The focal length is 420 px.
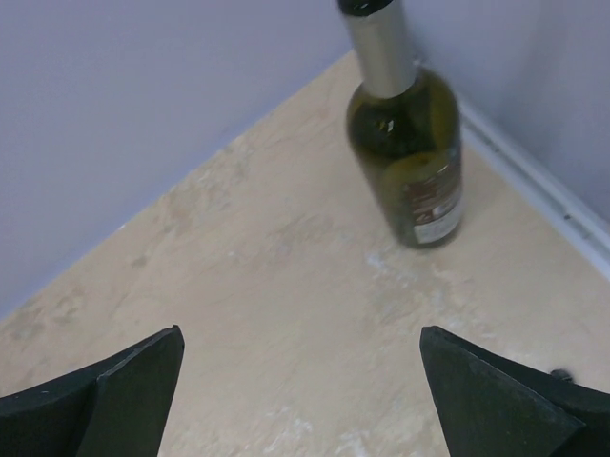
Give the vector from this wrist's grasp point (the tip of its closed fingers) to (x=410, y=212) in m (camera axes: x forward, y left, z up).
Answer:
(0.174, -0.083, 0.050)

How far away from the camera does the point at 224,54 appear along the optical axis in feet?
1.548

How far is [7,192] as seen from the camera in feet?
1.534

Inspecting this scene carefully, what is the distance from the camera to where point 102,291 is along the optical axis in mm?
544

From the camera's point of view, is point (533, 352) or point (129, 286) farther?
point (129, 286)

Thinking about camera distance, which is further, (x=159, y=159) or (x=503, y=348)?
(x=159, y=159)

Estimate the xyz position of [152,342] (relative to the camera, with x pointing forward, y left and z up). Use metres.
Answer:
(0.120, 0.044, -0.033)

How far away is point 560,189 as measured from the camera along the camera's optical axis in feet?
1.371

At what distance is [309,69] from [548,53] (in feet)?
0.945

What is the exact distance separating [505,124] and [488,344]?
0.247 m

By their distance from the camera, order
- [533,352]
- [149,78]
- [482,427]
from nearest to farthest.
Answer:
[482,427] < [533,352] < [149,78]

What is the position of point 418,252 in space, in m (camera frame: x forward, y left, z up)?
(0.419, -0.116, -0.025)

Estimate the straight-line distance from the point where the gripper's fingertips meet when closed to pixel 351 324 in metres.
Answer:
0.282

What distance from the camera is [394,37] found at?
194 mm

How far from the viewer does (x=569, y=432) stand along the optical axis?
6.6 cm

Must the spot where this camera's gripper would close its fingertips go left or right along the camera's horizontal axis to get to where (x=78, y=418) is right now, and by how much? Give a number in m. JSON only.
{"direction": "left", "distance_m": 0.042}

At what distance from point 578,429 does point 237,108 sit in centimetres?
52.5

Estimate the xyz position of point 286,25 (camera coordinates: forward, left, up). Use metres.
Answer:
(0.482, 0.022, 0.236)

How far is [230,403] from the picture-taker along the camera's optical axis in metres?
0.431

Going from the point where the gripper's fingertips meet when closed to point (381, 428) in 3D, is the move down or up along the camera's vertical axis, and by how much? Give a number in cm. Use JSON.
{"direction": "down", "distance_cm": 14.5}

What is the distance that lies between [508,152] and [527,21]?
14.1 centimetres

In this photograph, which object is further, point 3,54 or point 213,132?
point 213,132

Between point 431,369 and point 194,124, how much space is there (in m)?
0.463

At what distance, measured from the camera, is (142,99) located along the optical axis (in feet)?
1.521

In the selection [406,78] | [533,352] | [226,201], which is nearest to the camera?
[406,78]

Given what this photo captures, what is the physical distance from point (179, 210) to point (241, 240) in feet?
0.360

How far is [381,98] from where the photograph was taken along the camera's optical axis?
23.2 cm
